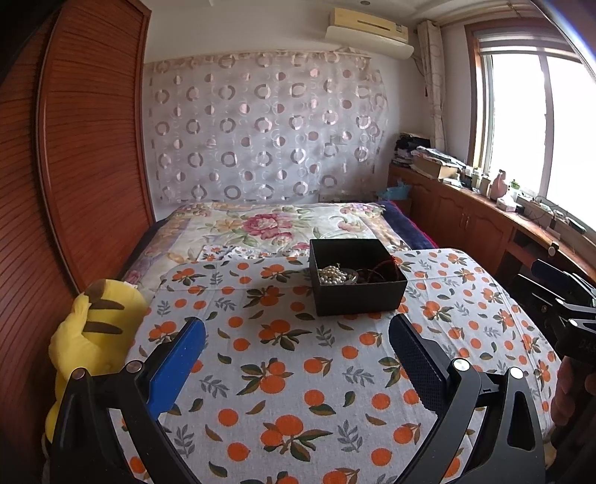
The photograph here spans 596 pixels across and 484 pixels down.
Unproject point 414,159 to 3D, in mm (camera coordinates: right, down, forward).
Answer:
(1086, -874, 1798)

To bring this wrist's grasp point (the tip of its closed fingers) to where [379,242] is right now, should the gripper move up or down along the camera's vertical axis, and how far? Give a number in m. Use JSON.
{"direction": "up", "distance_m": 0.053}

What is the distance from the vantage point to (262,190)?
6.980 feet

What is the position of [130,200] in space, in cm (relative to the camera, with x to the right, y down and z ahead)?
(-84.2, -26.8, 90.6)

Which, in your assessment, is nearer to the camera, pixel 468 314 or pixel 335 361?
pixel 335 361

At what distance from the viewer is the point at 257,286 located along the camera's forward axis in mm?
371

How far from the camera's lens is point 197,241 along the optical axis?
1.008 meters

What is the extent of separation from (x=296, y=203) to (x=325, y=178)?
377mm

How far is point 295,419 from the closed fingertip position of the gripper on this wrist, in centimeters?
14.4

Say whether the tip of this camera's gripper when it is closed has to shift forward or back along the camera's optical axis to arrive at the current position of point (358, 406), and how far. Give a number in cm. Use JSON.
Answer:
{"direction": "forward", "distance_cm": 6.7}

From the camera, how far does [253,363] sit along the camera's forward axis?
0.806 feet

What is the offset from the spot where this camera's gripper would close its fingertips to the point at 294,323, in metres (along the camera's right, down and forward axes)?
(-0.005, 0.061, 0.173)

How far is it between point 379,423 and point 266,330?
185 mm

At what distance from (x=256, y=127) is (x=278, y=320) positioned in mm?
1969

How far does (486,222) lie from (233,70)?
7.567 ft

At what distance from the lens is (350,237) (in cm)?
111.6

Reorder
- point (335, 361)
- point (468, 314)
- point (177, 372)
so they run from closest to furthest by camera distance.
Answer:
point (177, 372), point (335, 361), point (468, 314)

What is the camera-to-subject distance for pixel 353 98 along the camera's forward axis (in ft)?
5.769

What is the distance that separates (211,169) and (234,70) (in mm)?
978

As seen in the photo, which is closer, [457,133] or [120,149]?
[120,149]

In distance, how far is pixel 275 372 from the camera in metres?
0.236

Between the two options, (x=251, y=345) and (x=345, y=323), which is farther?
(x=345, y=323)

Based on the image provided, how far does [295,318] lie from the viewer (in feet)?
1.024

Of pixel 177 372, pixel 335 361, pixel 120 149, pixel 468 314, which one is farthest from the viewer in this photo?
pixel 120 149

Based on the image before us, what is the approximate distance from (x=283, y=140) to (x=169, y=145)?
1.081 m

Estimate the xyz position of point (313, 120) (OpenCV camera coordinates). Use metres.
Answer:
(0.142, -1.222, 1.846)

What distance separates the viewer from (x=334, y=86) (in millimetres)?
1688
